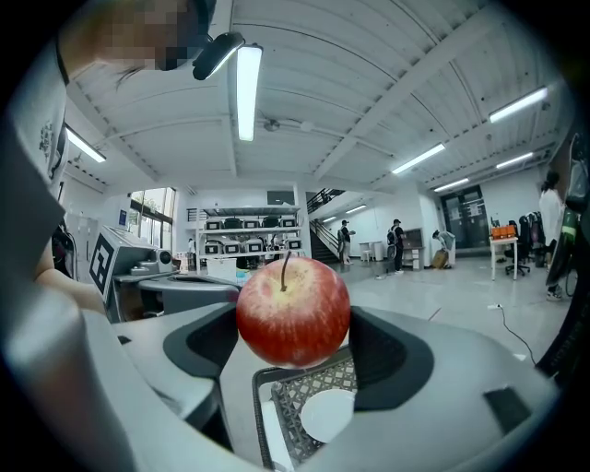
- What's the z-distance of the point at (316, 176) from the camera? In m, please.
= 3.24
- What's the z-distance of the point at (222, 277) from the camera? In m, please.
= 1.41
- What's the z-distance of the point at (321, 184) from the camera? In m, please.
= 3.40
- What's the z-distance of the point at (350, 159) from the camera? In m, please.
= 2.71
- What's the z-distance of the point at (351, 217) from the camera? In m, please.
= 5.99
- What's the z-distance of the point at (364, 230) from the camera? In m, please.
= 5.52
- Quick one: depth of the point at (373, 199)? In m, please.
= 5.02
- For the log: distance between the point at (364, 230) and the point at (351, 217)? In m, please.
= 0.85
